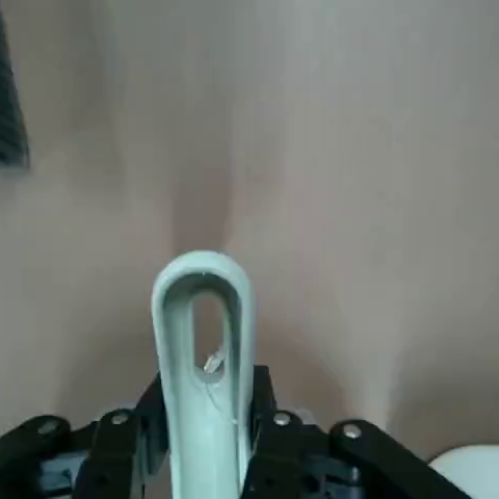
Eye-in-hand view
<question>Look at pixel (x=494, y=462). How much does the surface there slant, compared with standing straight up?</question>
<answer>68 degrees</answer>
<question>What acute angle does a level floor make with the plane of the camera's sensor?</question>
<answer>8 degrees</answer>
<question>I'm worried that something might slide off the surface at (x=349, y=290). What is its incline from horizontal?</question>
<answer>0 degrees</answer>
